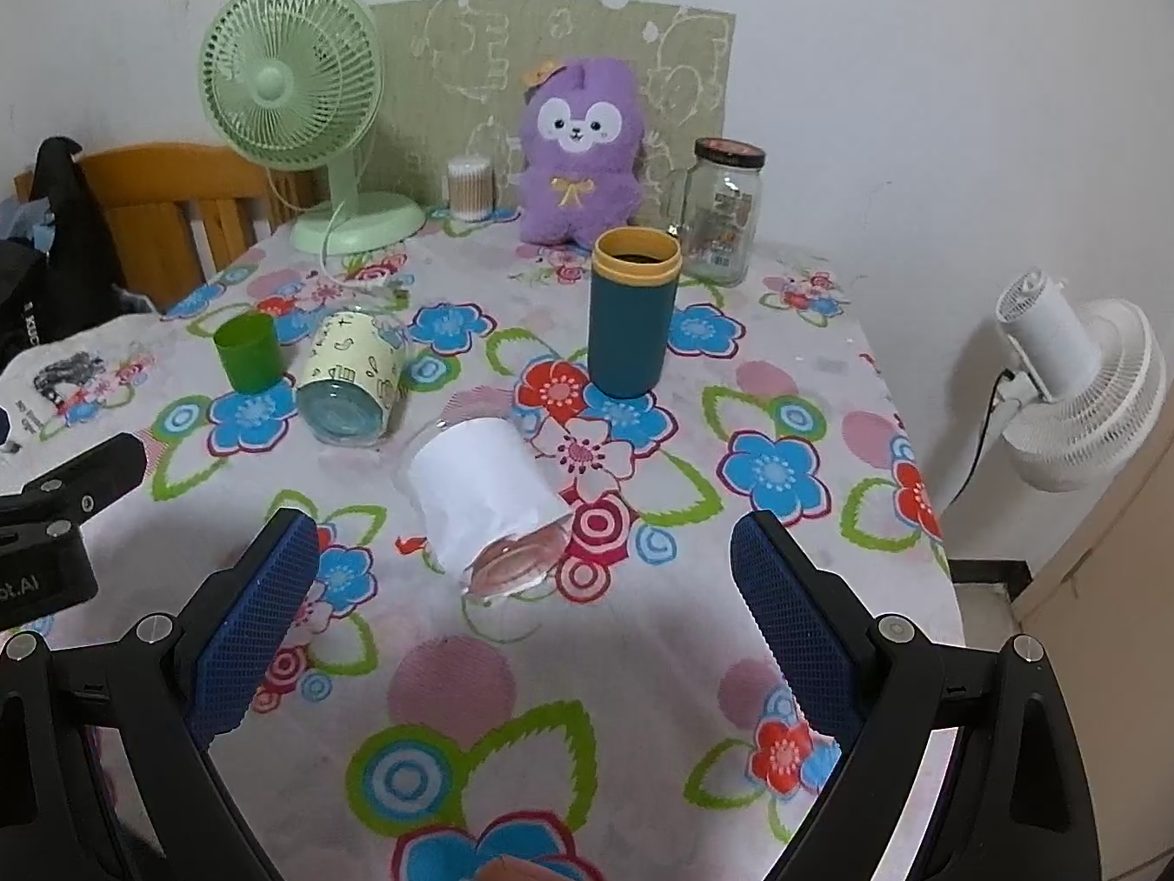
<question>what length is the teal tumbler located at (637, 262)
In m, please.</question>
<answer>0.121</answer>
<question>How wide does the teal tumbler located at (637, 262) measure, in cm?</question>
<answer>5.5</answer>
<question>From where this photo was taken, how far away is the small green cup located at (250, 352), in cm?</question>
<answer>36.7</answer>
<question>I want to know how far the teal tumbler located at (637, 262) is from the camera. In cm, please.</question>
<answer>35.5</answer>
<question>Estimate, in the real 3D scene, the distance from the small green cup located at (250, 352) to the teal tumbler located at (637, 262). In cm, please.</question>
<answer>29.0</answer>
